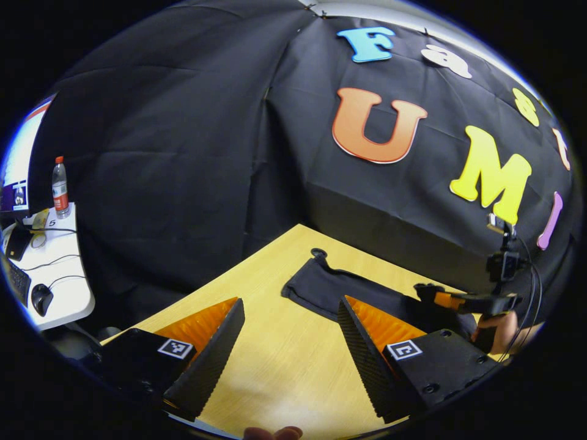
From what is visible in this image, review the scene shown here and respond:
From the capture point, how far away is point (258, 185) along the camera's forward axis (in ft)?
2.444

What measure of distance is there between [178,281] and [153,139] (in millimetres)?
653

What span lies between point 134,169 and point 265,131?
1.592 ft

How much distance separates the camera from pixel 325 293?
41.2 centimetres

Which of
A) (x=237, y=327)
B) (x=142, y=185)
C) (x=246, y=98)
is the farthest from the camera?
(x=246, y=98)

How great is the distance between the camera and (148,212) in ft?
1.731

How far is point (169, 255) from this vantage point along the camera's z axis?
64.8 cm

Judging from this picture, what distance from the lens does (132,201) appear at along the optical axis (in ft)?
1.545

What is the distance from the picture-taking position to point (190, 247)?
0.697m

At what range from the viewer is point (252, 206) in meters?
0.780

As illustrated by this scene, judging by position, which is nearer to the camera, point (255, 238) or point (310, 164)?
point (310, 164)

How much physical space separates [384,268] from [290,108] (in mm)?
713

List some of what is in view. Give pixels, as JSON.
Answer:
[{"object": "keyboard", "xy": [19, 280]}, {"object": "plastic bottle", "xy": [60, 188]}, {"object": "white side desk", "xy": [62, 285]}, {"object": "wooden table", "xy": [274, 373]}, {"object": "computer mouse", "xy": [41, 299]}]

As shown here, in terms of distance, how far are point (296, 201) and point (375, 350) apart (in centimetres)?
67.9

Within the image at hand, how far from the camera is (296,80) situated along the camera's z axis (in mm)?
554

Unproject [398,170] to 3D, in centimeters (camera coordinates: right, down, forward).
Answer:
(33.0, -18.0, 53.4)

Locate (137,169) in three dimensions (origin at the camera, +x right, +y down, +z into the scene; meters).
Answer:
(-0.477, -0.177, 0.438)

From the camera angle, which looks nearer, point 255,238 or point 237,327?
point 237,327
